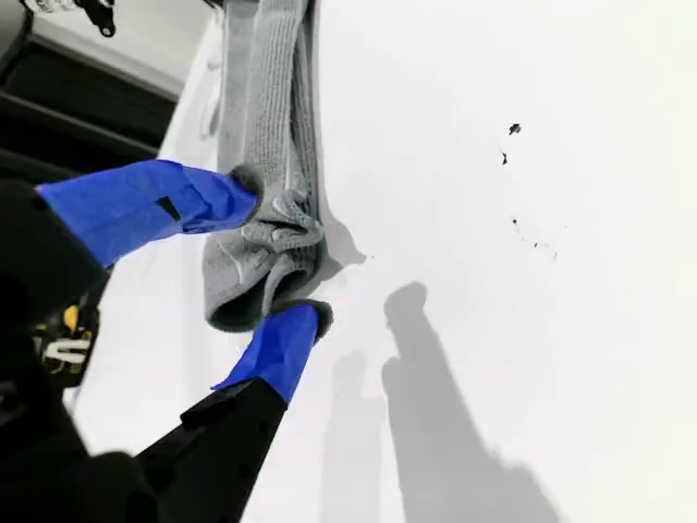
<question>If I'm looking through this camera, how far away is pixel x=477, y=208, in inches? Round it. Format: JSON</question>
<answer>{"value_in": 5}</answer>
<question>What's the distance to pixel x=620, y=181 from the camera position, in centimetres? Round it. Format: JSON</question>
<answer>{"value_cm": 10}</answer>
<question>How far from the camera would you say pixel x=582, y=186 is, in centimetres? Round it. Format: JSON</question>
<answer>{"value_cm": 11}</answer>
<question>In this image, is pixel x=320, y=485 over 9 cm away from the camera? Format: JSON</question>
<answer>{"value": true}</answer>
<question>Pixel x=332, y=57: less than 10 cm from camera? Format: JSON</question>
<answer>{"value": false}</answer>
